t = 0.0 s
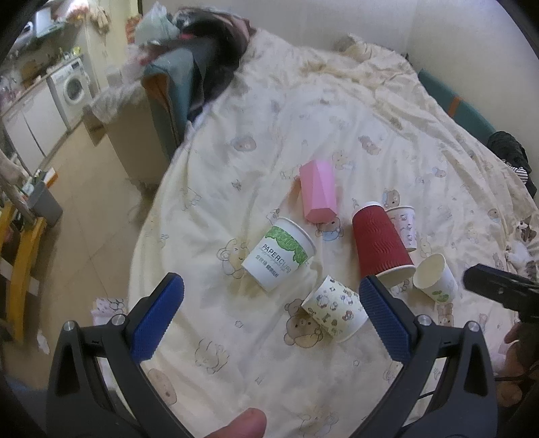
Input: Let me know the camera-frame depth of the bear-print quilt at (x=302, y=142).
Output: 0.461 m.
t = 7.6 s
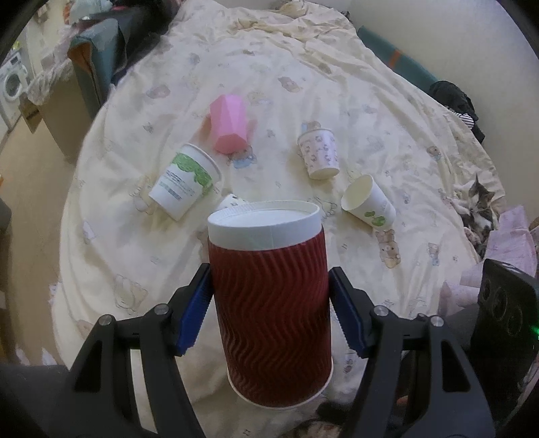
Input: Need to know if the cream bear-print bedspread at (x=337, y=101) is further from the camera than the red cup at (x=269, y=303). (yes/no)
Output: Yes.
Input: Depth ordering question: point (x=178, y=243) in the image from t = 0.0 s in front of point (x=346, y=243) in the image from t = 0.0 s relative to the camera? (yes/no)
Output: Yes.
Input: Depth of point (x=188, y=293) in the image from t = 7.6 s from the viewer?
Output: 0.084 m.
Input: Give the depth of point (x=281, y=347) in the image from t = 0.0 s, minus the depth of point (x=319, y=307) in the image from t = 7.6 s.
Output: 0.138 m.
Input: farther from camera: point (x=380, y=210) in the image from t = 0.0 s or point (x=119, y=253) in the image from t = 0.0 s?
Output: Point (x=119, y=253) in the image from t = 0.0 s.
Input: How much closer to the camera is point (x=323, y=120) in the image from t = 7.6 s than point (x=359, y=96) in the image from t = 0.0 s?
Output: 0.295 m.
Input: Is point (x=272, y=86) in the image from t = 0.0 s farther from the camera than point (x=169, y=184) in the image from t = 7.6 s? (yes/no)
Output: Yes.
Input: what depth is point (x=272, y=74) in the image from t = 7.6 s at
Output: 0.474 m.
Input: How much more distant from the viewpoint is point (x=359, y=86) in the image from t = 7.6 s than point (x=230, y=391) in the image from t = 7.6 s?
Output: 0.420 m.
